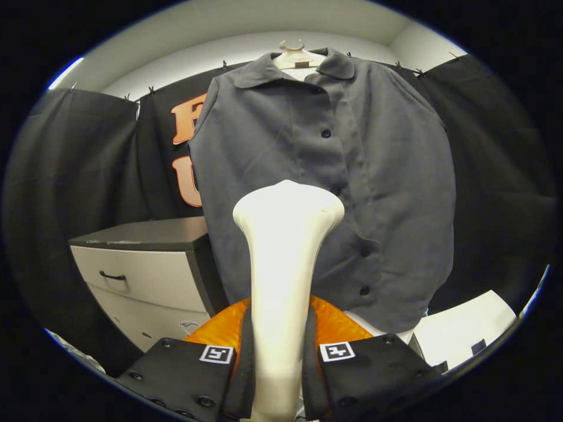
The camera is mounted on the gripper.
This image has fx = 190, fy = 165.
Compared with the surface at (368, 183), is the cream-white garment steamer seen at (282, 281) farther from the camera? no
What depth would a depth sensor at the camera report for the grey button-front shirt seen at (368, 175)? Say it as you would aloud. two hundred fifty-two millimetres
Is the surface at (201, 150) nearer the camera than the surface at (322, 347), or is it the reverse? the surface at (322, 347)
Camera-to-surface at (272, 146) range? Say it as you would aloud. two hundred seventy millimetres
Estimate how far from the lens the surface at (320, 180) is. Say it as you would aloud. two hundred sixty-three millimetres
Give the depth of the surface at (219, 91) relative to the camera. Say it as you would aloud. two hundred eighty-five millimetres
